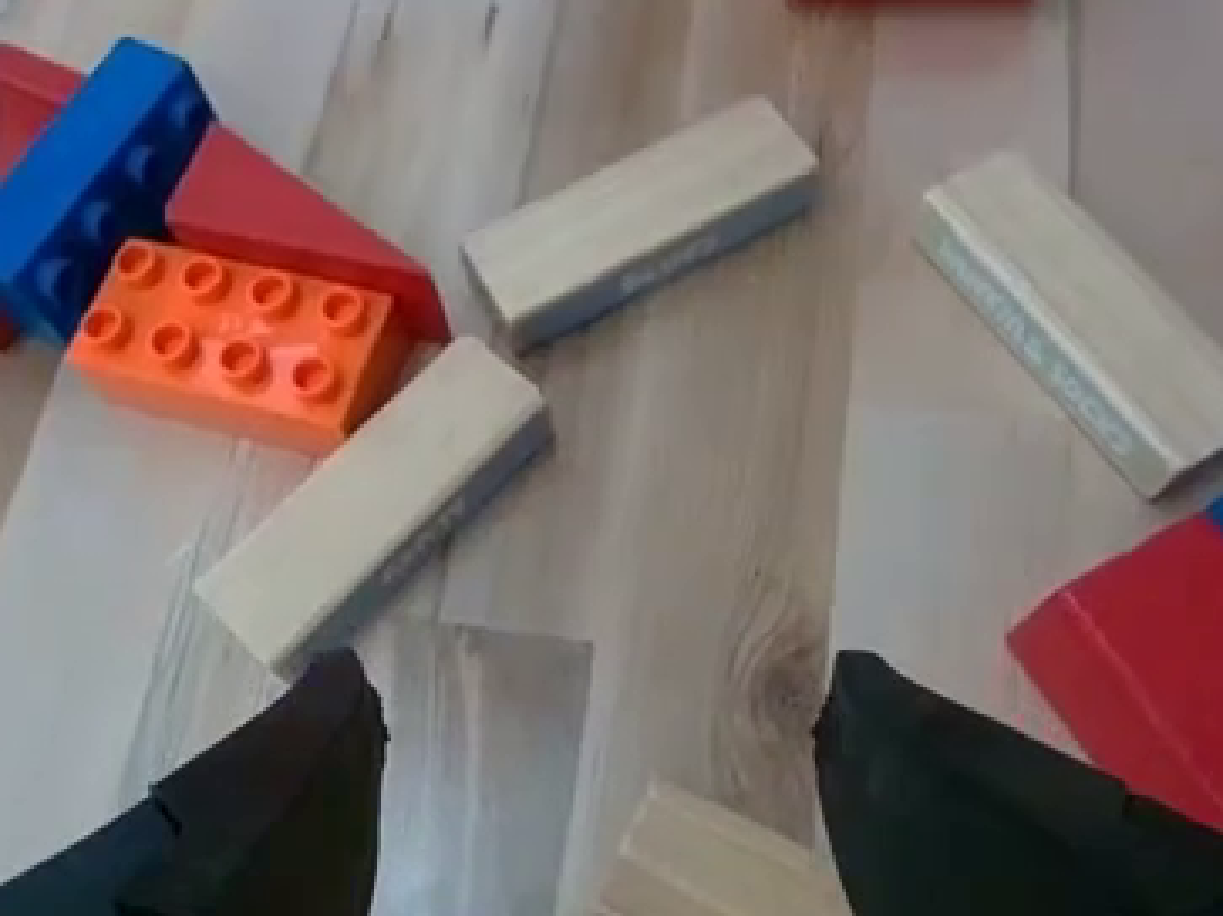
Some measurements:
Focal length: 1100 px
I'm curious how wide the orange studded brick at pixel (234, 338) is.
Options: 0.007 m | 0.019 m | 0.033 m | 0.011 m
0.033 m
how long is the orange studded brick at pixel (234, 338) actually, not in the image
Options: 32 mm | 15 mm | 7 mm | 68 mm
68 mm
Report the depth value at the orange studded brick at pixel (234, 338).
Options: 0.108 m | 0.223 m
0.223 m
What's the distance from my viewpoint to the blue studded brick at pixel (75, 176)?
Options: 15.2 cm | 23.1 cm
23.1 cm
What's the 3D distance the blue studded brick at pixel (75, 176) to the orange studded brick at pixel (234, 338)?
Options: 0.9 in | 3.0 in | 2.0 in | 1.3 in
2.0 in
